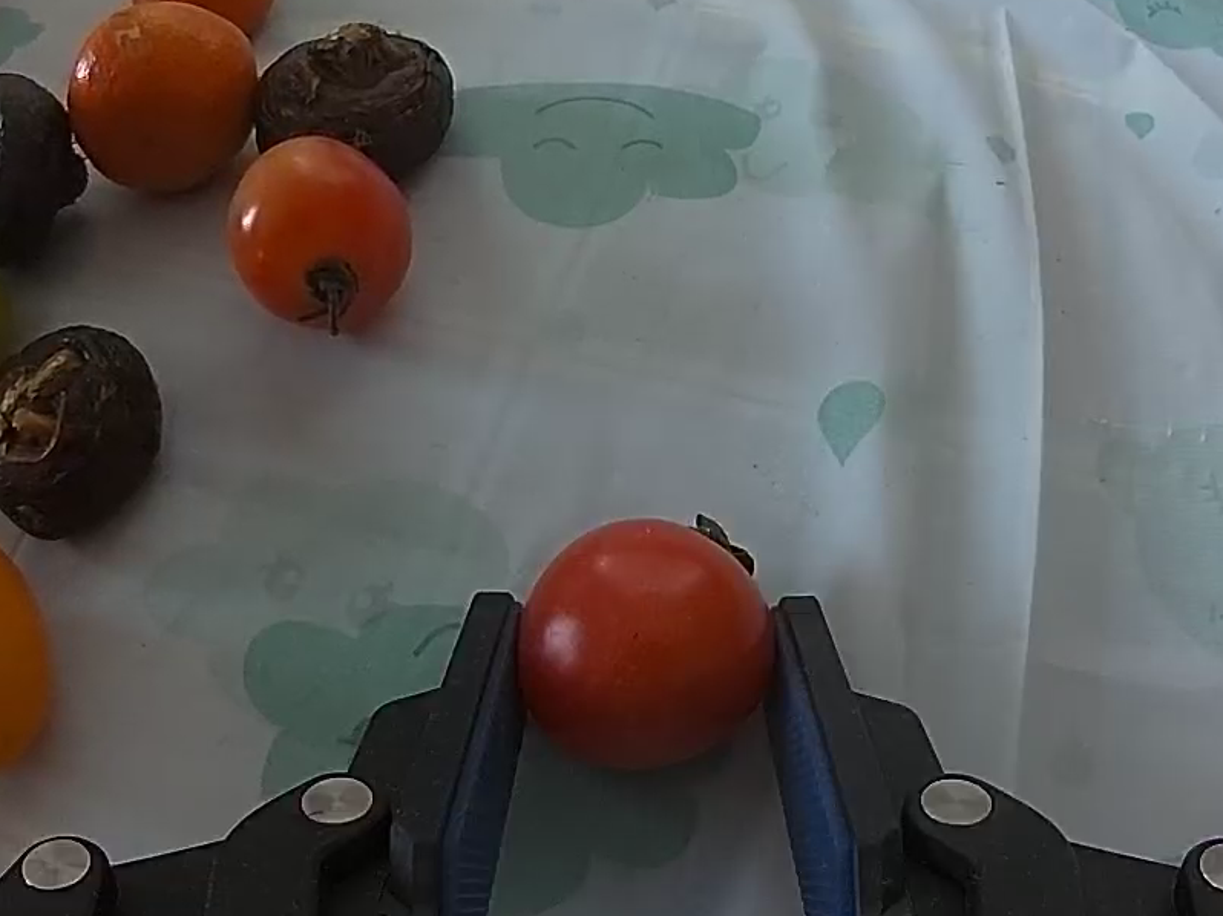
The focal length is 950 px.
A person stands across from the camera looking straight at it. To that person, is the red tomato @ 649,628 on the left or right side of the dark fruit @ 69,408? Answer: left
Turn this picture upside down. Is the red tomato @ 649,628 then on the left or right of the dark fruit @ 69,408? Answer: left
